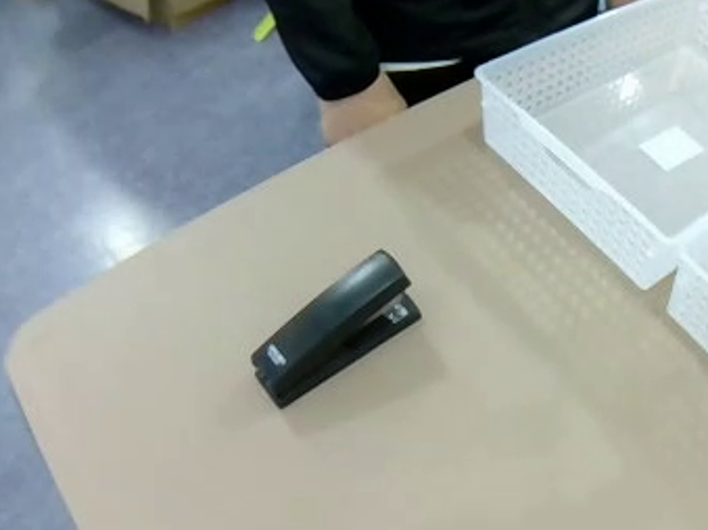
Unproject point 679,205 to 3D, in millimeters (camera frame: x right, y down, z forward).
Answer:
(263, -52, 578)

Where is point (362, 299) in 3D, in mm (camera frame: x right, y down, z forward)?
(5, 22, 479)

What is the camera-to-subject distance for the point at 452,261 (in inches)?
22.05

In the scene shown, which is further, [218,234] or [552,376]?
[218,234]

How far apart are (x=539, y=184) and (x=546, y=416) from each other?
0.194m

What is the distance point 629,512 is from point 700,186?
298 mm

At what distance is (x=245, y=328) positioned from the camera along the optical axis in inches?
21.18

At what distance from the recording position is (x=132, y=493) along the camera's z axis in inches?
18.48

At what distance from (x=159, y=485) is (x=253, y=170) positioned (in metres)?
1.480

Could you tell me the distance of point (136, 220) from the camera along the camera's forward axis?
1837mm

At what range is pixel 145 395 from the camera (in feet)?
1.679

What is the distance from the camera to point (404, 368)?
20.08 inches

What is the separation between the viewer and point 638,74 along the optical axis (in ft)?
2.208

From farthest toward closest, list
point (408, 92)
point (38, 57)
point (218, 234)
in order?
point (38, 57) → point (408, 92) → point (218, 234)

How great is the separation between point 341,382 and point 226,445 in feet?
0.289

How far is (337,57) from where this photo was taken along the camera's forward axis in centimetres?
71.4

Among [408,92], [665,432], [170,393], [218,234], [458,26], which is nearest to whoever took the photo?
[665,432]

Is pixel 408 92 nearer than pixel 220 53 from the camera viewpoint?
Yes

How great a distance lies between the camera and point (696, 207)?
0.577 meters

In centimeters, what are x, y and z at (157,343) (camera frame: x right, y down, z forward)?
(-14.3, 5.4, 53.7)

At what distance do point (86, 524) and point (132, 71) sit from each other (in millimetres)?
1953

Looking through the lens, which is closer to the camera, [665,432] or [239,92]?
[665,432]

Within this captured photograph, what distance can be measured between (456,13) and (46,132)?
1.667 metres
